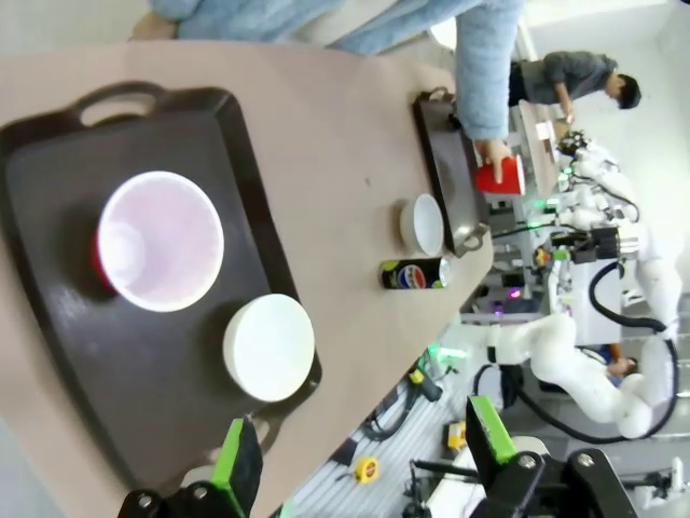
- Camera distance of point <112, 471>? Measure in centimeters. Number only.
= 27.0
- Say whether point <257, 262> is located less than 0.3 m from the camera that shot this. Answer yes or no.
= no
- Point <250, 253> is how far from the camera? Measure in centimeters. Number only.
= 44.5
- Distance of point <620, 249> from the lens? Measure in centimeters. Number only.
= 74.7
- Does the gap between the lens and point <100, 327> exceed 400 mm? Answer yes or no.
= no
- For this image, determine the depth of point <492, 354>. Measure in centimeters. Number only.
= 103.0
